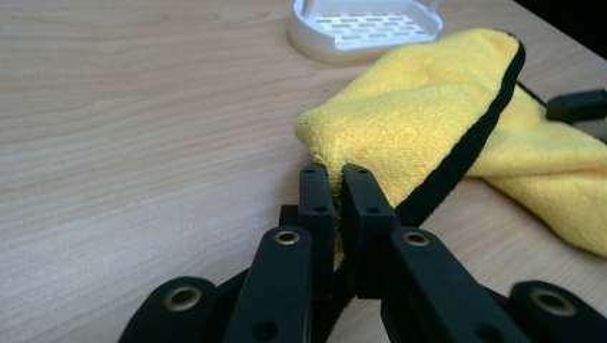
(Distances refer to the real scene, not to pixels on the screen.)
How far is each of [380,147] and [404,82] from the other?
0.079m

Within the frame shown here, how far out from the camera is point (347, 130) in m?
0.137

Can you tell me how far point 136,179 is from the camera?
161mm

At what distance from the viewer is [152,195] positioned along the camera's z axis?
158 mm

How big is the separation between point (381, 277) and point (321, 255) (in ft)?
0.055

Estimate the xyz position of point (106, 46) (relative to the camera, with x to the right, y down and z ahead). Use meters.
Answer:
(-0.138, -0.088, 0.216)

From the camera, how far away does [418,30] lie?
322mm

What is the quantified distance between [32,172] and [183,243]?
8.3cm

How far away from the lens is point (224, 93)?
0.215m

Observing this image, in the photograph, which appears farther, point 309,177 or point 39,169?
point 39,169

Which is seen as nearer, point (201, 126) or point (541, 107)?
point (201, 126)

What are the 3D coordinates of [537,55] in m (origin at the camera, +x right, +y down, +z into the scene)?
(0.296, -0.149, 0.391)

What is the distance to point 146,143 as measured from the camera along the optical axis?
17.6 centimetres

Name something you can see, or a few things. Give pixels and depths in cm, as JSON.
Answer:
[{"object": "cloth", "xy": [414, 107], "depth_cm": 15.5}]

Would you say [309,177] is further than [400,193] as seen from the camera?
No

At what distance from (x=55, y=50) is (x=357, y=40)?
225 millimetres

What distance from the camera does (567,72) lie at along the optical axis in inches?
14.95

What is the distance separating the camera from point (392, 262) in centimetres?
7.2
